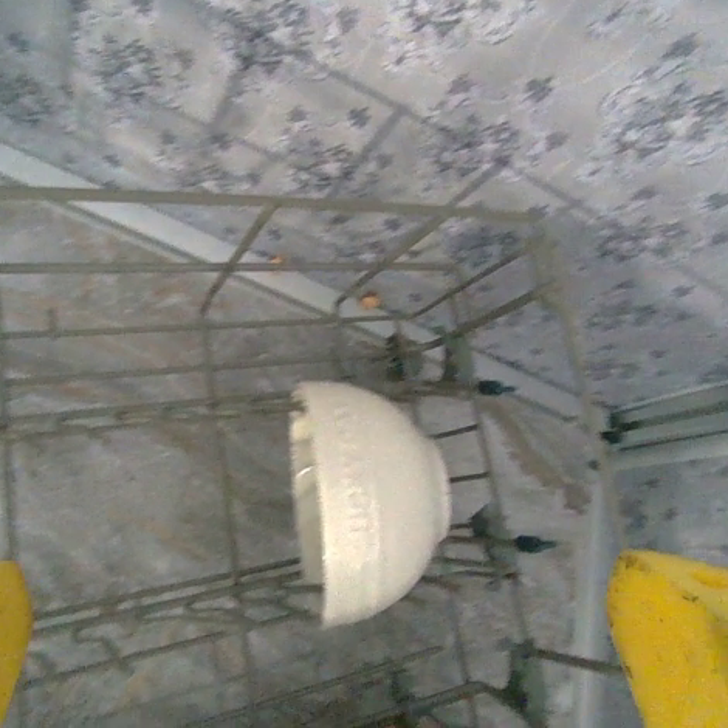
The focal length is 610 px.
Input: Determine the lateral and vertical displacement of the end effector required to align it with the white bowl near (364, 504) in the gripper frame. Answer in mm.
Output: right by 20 mm, down by 83 mm
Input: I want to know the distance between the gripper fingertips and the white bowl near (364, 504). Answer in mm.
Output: 149 mm
